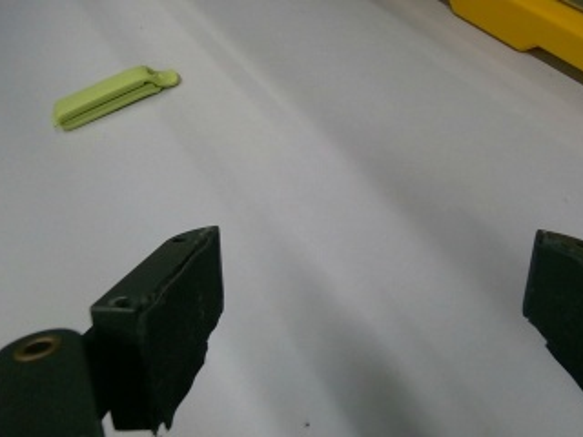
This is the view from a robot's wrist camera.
At its longest, the green clip near (141, 82) measures roughly 65 mm.
The estimated width of the green clip near (141, 82) is 16 mm.
